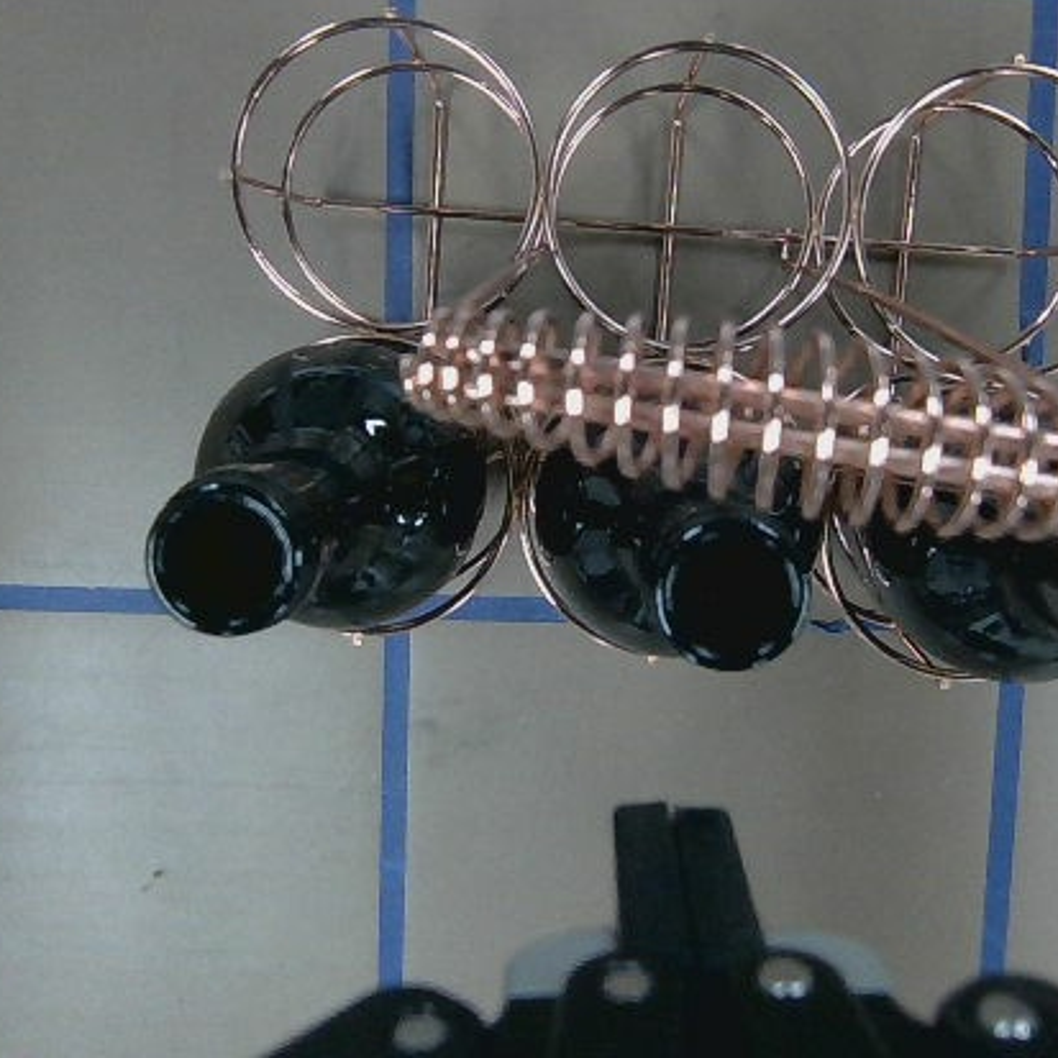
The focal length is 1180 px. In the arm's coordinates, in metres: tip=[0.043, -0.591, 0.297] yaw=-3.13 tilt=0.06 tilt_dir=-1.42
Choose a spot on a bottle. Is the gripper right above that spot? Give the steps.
Bottle: pixel (329, 508)
Where the gripper would land: (622, 569)
Error right in the image ≈ -0.057 m
Error up in the image ≈ 0.046 m
Image right, in the arm's axes = (cos(yaw), sin(yaw)) = (cos(-3.13), sin(-3.13)) = (-1.000, -0.012)
Image up, in the arm's axes = (-sin(yaw), cos(yaw)) = (0.012, -1.000)
Move = error right · image right + error up · image up = -0.057 · (-1.000, -0.012) + 0.046 · (0.012, -1.000) = (0.058, -0.045) m
Goal = tip + move = (0.043, -0.591) + (0.058, -0.045) = (0.101, -0.636) m
Distance to move = √(0.058² + (-0.045)²) = 0.073 m
Lined up (within 0.02 m)? 0.073 ≥ 0.02, so no
